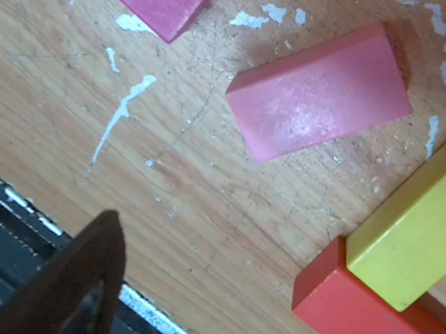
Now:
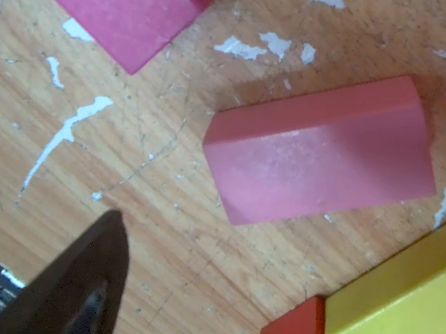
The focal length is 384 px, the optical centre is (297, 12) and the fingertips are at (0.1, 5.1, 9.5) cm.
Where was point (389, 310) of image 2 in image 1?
[396, 227]
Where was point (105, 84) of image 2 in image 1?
[150, 64]
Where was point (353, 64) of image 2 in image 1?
[336, 20]
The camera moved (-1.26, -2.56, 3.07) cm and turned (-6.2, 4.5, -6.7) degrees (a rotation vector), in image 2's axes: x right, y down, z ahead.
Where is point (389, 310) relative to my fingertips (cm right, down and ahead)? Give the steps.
Same point in image 1: (396, 227)
Lens distortion: small
Without the rotation = (396, 227) rotated by (6.2, -4.5, 6.7) degrees = (339, 180)
Disparity in y = 180 - 310 = -130 px
Pixels from centre = 180 - 12 = 168 px
Depth = (focal length * move down - pixels from centre * move ahead) / disparity = (384 * (-2.56) - 168 * 3.07) / (-130) = (-983.04 - 515.76) / (-130) = -1498.8 / (-130) = 11.5 cm
Right of the camera ~ 2.8 cm
Down from the camera ~ 8.4 cm
From the fingertips = (right, down, depth) - fingertips = (2.8, 8.4, 11.5) - (0.1, 5.1, 9.5) = (2.7, 3.3, 2.0) cm
Between the fingers? no
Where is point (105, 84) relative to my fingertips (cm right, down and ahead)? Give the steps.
Same point in image 1: (150, 64)
Lens distortion: small
Without the rotation = (150, 64) rotated by (6.2, -4.5, 6.7) degrees = (113, 4)
Disparity in y = 4 - 84 = -80 px
Pixels from centre = 4 - 12 = -8 px
Depth = (focal length * move down - pixels from centre * move ahead) / disparity = (384 * (-2.56) - (-8) * 3.07) / (-80) = (-983.04 - (-24.56)) / (-80) = -958.48 / (-80) = 12.0 cm
Right of the camera = (x - centre x) * depth / focal length = (105 - 297) * 12.0 / 384 = -6.0 cm
Down from the camera = (y - centre y) * depth / focal length = (84 - 12) * 12.0 / 384 = 2.2 cm
From the fingertips = (right, down, depth) - fingertips = (-6.0, 2.2, 12.0) - (0.1, 5.1, 9.5) = (-6.1, -2.9, 2.5) cm
Between the fingers? no
